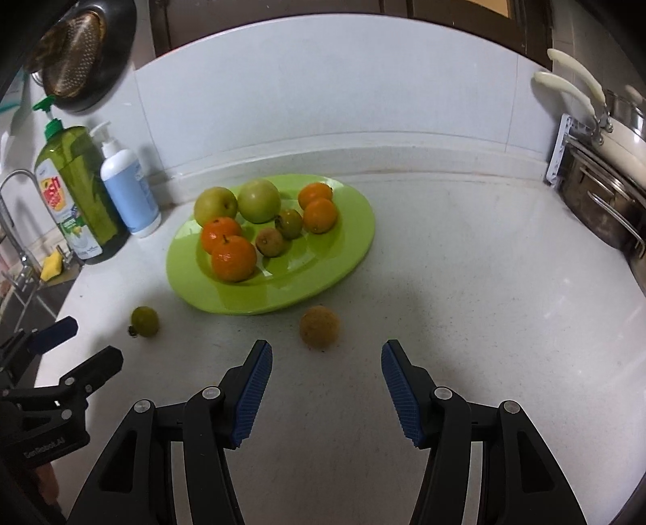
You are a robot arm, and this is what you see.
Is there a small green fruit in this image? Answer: yes
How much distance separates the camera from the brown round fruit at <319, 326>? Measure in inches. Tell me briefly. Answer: Somewhere near 6.3 in.
